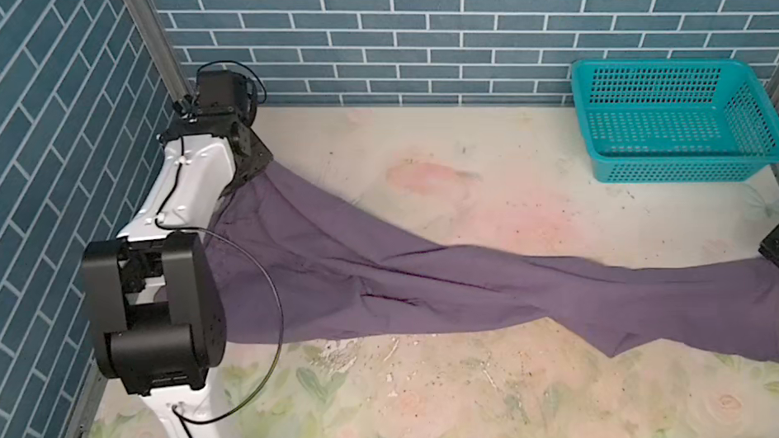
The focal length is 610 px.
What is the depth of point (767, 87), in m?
1.236
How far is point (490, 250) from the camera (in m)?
1.020
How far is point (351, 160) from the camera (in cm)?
115.2
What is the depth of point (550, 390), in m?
0.876
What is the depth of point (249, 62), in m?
1.187
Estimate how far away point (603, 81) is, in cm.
119.3
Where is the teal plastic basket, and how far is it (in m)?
(635, 121), 1.216 m
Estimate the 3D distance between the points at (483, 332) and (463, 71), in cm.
51.6
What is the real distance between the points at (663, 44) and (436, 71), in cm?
43.7
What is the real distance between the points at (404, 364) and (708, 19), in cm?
80.1
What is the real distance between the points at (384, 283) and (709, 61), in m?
0.752
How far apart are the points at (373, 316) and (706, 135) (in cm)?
73.9
